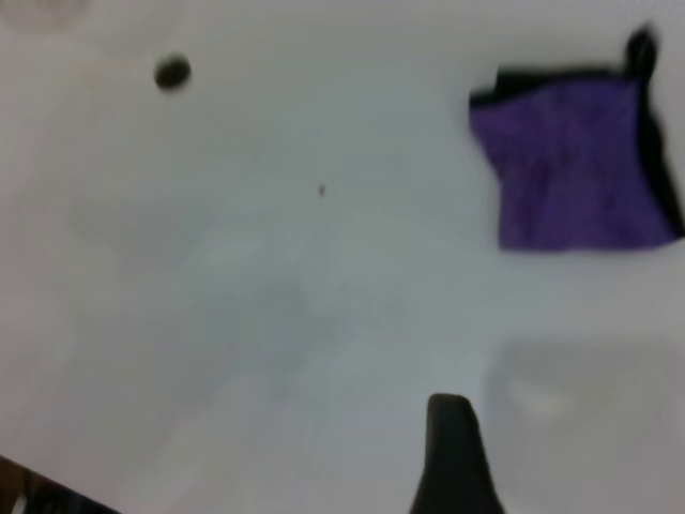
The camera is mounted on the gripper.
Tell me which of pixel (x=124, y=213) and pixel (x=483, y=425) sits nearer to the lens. Pixel (x=483, y=425).
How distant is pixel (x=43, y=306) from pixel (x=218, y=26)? Roughly 0.235 metres.
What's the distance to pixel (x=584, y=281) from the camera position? Roughly 0.384 metres.
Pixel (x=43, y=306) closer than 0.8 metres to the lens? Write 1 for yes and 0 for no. 1
